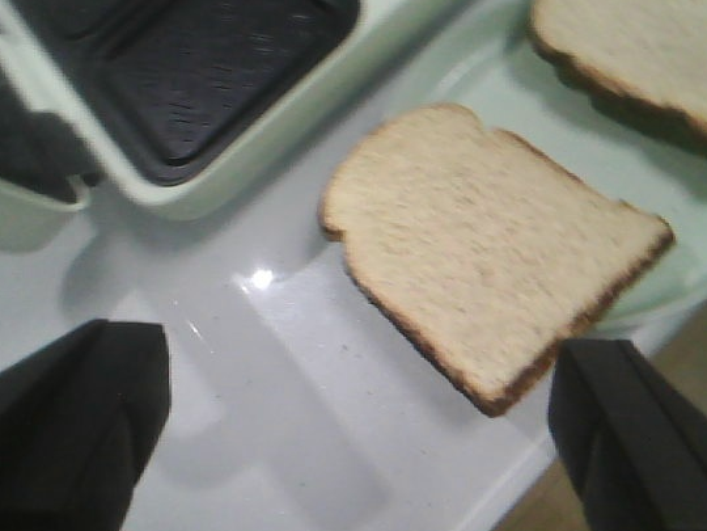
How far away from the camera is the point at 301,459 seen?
12.08 inches

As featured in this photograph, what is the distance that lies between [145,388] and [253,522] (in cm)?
23.1

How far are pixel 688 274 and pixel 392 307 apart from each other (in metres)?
0.13

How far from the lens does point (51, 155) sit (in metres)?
0.29

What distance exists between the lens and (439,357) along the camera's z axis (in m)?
0.26

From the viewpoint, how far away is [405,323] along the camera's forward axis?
266 mm

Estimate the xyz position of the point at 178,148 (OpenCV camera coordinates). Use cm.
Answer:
(-8.4, -5.6, 31.0)

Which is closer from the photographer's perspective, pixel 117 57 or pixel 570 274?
pixel 570 274

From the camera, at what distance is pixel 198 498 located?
1.044ft

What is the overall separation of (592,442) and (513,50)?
28.3 centimetres

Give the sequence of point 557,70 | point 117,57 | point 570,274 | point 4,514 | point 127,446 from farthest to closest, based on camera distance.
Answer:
point 117,57 → point 557,70 → point 570,274 → point 127,446 → point 4,514

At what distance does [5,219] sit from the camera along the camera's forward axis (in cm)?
24.5

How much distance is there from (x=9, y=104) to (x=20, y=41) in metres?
0.09

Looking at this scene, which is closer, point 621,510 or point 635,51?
point 621,510

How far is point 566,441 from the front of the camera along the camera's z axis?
0.342ft

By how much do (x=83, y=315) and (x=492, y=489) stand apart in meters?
0.24

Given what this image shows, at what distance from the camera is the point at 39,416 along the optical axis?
85 mm

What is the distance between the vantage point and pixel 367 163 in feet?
0.98

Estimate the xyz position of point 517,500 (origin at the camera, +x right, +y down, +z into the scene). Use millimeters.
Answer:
(69, 97, 274)

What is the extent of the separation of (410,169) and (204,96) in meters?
0.11

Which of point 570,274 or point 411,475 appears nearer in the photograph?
point 570,274

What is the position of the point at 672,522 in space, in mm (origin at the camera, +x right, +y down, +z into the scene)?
(34, 27, 70)

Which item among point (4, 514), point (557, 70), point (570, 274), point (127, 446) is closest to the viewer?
point (4, 514)
